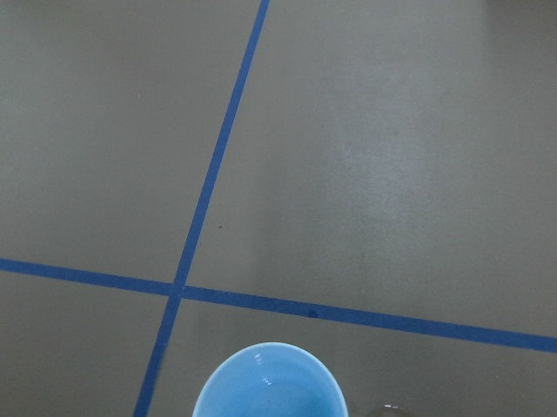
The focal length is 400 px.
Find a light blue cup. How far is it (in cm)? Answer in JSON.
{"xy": [270, 380], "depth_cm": 24.8}
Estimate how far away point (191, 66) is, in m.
0.404
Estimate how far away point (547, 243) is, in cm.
28.8
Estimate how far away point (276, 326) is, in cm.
28.1
